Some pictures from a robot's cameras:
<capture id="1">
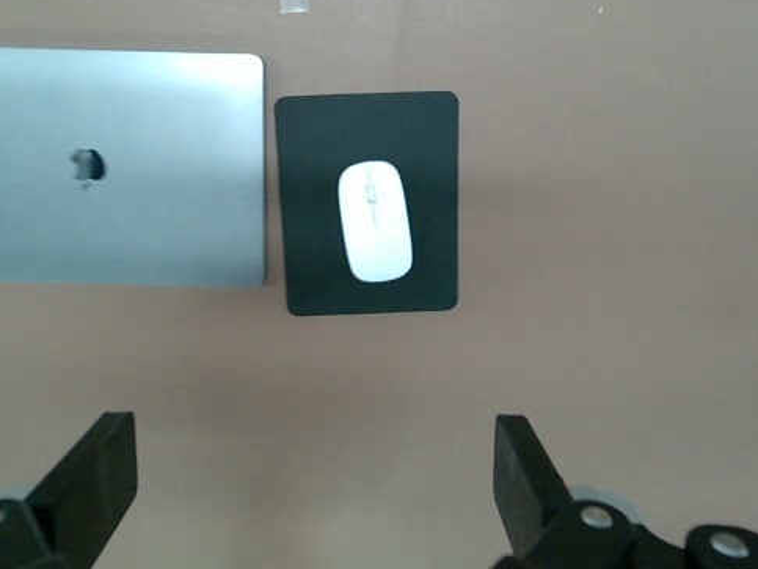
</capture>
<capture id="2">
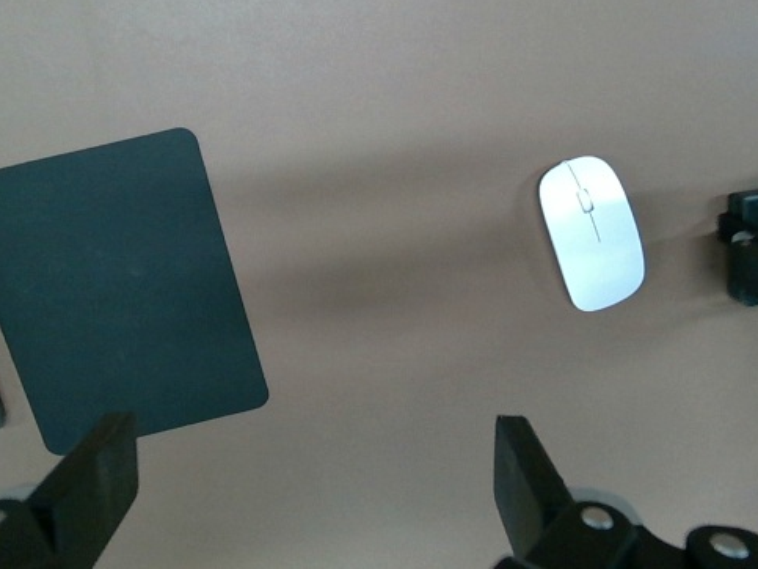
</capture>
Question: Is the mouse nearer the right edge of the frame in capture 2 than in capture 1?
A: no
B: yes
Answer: B

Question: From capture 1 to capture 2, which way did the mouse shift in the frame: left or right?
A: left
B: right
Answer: B

